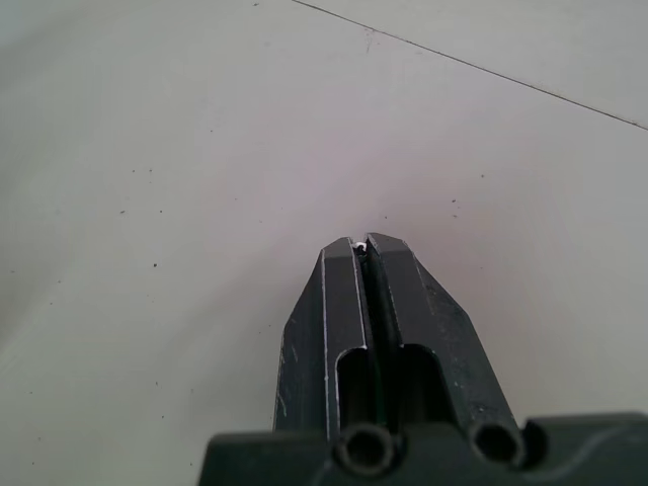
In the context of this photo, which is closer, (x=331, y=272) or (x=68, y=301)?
(x=331, y=272)

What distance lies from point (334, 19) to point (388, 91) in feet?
0.223

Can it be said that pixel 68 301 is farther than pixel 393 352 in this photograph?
Yes

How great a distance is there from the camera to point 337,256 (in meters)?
0.081

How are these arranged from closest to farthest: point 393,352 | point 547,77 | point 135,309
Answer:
point 393,352, point 135,309, point 547,77

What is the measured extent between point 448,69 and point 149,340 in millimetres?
155

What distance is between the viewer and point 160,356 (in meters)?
0.109

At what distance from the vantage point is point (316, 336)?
6.4cm

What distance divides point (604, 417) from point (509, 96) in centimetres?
13.6

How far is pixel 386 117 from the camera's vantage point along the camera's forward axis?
15.5cm

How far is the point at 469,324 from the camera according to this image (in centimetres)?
6.6

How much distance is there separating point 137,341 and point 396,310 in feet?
0.271

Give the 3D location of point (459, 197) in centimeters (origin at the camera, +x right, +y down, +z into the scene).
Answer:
(4.2, -1.4, 12.7)

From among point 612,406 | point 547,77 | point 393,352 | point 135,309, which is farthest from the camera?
point 547,77

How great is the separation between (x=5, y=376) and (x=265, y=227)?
0.085 meters

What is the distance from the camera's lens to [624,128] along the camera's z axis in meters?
0.140

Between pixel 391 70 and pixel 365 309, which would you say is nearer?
pixel 365 309

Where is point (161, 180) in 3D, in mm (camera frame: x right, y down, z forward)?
(-62, -23, 149)

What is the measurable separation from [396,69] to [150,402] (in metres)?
0.156

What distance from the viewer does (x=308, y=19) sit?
206mm

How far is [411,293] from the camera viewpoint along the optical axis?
6.9 cm

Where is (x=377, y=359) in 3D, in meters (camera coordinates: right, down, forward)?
(0.008, 0.019, 0.066)

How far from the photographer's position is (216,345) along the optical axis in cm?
10.9
